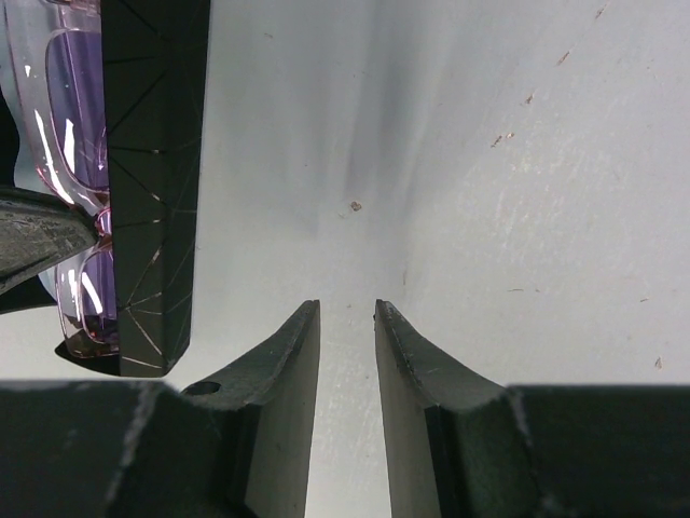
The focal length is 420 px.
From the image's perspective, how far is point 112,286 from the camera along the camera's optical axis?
0.18 meters

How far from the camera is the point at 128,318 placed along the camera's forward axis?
0.17 m

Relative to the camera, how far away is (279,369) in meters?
0.09

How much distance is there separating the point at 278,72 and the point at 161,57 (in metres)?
0.04

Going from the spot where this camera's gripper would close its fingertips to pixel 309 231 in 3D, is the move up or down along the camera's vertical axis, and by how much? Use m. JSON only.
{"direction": "up", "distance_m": 0.029}

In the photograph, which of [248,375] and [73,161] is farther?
[73,161]

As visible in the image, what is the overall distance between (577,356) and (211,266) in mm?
165

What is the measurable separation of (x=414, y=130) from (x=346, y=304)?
0.261ft

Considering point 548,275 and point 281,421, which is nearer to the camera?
point 281,421

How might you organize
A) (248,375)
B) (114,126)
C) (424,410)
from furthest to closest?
1. (114,126)
2. (248,375)
3. (424,410)

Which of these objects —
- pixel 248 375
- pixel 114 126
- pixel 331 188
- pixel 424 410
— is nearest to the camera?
pixel 424 410

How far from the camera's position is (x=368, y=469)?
0.23 meters

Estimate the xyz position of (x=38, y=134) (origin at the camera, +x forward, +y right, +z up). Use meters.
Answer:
(0.150, -0.112, 0.046)

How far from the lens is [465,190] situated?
0.512ft

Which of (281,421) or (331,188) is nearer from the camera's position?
(281,421)

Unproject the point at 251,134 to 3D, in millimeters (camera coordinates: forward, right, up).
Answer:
(160, -37, 48)

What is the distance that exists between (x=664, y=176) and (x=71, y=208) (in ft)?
0.69

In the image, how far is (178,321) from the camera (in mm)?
183

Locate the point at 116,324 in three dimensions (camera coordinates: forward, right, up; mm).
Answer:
(176, -98, -26)

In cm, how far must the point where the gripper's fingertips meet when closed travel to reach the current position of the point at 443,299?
5.0

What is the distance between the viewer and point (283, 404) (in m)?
0.07

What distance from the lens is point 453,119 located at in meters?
0.15

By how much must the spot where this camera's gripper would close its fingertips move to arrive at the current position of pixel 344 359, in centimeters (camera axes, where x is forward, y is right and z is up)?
(5.2, -0.1, -3.0)

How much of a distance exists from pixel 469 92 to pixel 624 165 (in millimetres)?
59

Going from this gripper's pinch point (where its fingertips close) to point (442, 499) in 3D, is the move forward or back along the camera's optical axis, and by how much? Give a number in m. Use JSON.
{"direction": "back", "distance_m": 0.093}

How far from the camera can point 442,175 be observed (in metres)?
0.15

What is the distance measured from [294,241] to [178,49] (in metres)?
0.08
